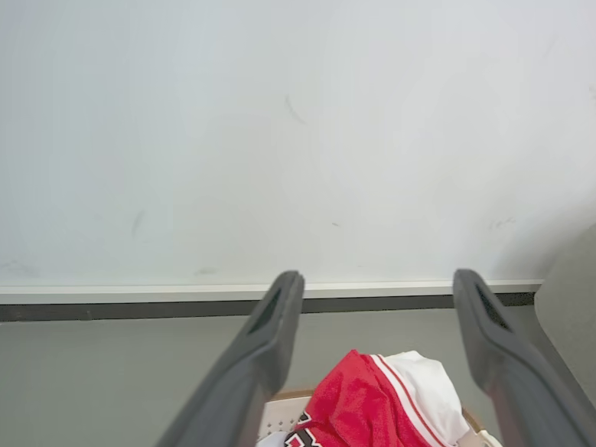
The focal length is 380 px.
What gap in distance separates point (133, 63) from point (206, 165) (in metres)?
0.136

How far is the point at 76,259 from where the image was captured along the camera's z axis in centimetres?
60.7

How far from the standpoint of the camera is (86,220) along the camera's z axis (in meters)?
0.569

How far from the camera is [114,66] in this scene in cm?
46.0

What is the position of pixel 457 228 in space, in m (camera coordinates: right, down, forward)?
(0.273, 0.007, 0.605)

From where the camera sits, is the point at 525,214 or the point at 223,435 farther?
the point at 525,214

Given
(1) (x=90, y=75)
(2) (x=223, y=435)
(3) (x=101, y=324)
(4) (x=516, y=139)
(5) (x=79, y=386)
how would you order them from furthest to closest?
(3) (x=101, y=324)
(5) (x=79, y=386)
(4) (x=516, y=139)
(1) (x=90, y=75)
(2) (x=223, y=435)

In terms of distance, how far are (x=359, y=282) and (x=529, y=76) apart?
41.6cm

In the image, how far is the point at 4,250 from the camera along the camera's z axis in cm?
59.3

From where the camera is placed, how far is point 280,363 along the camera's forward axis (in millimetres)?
86

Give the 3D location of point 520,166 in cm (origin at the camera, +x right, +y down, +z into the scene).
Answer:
(34.7, -9.2, 54.0)

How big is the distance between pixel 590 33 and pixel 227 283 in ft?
2.102

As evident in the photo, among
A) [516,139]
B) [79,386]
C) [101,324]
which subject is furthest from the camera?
[101,324]

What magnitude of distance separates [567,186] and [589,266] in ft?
0.559

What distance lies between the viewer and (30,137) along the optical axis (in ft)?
1.645

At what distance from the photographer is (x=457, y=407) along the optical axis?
1.228 feet

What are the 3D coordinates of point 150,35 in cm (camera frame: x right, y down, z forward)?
(-15.4, -20.0, 44.2)

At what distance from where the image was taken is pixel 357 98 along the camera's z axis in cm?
48.1

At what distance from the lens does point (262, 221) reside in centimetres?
58.2

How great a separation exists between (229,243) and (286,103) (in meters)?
0.234

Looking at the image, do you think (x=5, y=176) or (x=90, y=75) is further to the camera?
(x=5, y=176)

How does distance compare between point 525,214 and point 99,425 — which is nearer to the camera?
point 99,425

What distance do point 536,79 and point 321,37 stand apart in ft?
0.962
